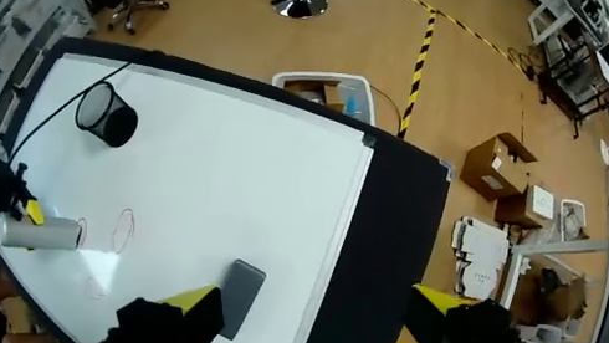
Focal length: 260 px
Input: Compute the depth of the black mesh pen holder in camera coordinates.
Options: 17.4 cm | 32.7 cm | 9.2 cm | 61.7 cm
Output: 32.7 cm
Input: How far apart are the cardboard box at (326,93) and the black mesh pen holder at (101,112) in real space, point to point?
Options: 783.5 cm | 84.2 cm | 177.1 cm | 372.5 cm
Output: 84.2 cm
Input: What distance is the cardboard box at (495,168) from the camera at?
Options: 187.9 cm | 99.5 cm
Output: 99.5 cm
